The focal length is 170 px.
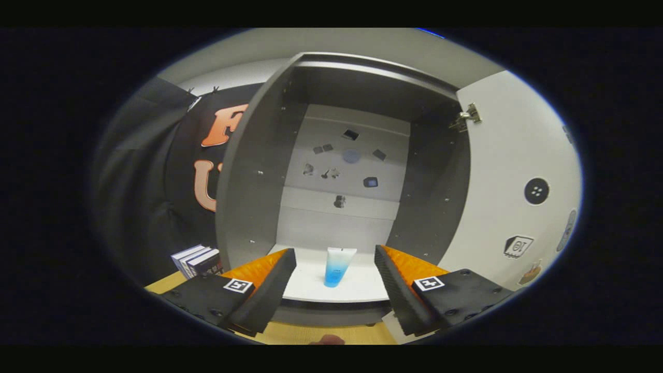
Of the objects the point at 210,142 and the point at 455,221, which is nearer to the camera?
the point at 455,221

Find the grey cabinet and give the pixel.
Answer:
(248, 171)

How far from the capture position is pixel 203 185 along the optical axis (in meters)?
0.708

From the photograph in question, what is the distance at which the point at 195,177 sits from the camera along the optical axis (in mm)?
702

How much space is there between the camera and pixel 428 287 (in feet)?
0.219

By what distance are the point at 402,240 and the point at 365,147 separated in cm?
34.3

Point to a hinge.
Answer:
(470,115)

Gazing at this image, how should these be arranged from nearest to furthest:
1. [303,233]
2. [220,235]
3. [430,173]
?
[220,235]
[430,173]
[303,233]

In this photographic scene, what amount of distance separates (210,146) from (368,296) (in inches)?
39.57

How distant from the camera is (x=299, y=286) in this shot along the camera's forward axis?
0.298m

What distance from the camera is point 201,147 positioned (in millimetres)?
698

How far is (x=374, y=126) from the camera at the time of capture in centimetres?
51.1

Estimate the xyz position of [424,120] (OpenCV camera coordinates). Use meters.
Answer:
(0.274, -0.255, 0.421)

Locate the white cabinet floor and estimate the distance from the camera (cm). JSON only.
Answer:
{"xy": [357, 287], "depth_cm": 32.6}

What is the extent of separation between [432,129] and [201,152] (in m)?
1.062

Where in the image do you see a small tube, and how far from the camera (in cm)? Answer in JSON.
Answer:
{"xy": [337, 266], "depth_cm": 30.5}

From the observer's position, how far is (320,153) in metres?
0.510

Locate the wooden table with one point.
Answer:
[316, 333]

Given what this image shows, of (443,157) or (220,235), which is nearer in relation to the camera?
(220,235)

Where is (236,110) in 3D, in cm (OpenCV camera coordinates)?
(-53.1, -51.5, 70.3)

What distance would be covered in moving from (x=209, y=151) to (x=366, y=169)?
2.678 feet

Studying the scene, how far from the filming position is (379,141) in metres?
0.518
